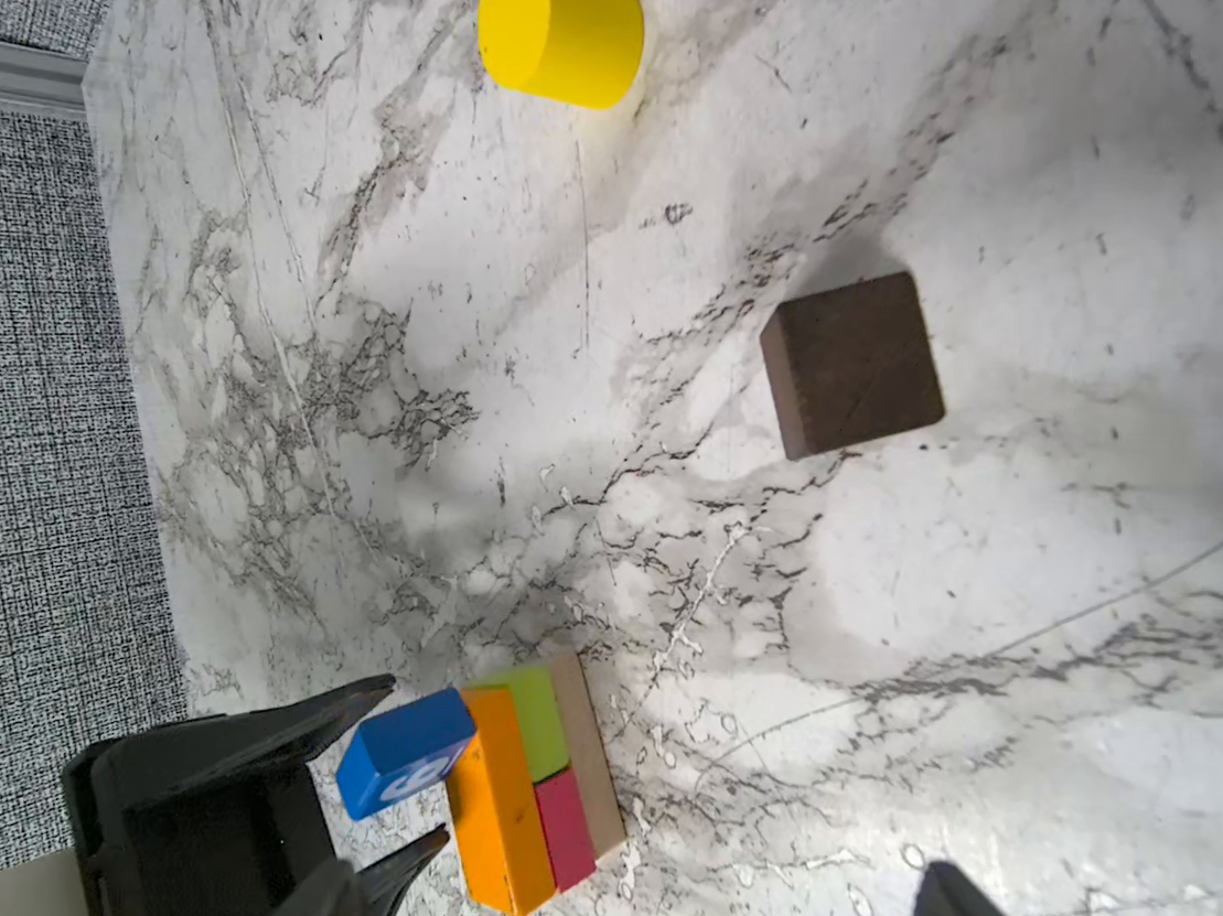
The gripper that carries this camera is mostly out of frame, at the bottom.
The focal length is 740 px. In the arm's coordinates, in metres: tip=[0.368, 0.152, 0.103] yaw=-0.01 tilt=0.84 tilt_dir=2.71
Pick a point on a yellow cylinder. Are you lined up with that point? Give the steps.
Yellow cylinder: pixel (558, 11)
Spot straight below the gripper: (936, 690)
Gap right in the image ≈ -0.082 m
Gap up in the image ≈ 0.139 m
Image right, in the arm's axes = (cos(yaw), sin(yaw)) = (cos(-0.01), sin(-0.01)) = (1.000, -0.010)
Image up, in the arm's axes = (-sin(yaw), cos(yaw)) = (0.010, 1.000)
Move = gap right × image right + gap up × image up = -0.082 × (1.000, -0.010) + 0.139 × (0.010, 1.000) = (-0.081, 0.140) m
Goal = tip + move = (0.368, 0.152) + (-0.081, 0.140) = (0.287, 0.292) m
Length of the move = √((-0.081)² + 0.140²) = 0.162 m
Lined up (within 0.02 m)? 0.162 ≥ 0.02, so no
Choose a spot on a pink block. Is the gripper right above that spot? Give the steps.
Pink block: pixel (558, 797)
Spot straight below the gripper: (936, 690)
Gap right in the image ≈ -0.103 m
Gap up in the image ≈ -0.057 m
Image right, in the arm's axes = (cos(yaw), sin(yaw)) = (cos(-0.01), sin(-0.01)) = (1.000, -0.010)
Image up, in the arm's axes = (-sin(yaw), cos(yaw)) = (0.010, 1.000)
Move = gap right × image right + gap up × image up = -0.103 × (1.000, -0.010) + (-0.057) × (0.010, 1.000) = (-0.104, -0.056) m
Goal = tip + move = (0.368, 0.152) + (-0.104, -0.056) = (0.264, 0.096) m
Length of the move = √((-0.104)² + (-0.056)²) = 0.118 m
Lined up (within 0.02 m)? 0.118 ≥ 0.02, so no
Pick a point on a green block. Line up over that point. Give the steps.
Green block: pixel (529, 682)
Spot straight below the gripper: (936, 690)
Gap right in the image ≈ -0.116 m
Gap up in the image ≈ -0.026 m
Image right, in the arm's axes = (cos(yaw), sin(yaw)) = (cos(-0.01), sin(-0.01)) = (1.000, -0.010)
Image up, in the arm's axes = (-sin(yaw), cos(yaw)) = (0.010, 1.000)
Move = gap right × image right + gap up × image up = -0.116 × (1.000, -0.010) + (-0.026) × (0.010, 1.000) = (-0.116, -0.025) m
Goal = tip + move = (0.368, 0.152) + (-0.116, -0.025) = (0.252, 0.127) m
Length of the move = √((-0.116)² + (-0.025)²) = 0.119 m
Already lined up (within 0.02 m)? 0.119 ≥ 0.02, so no
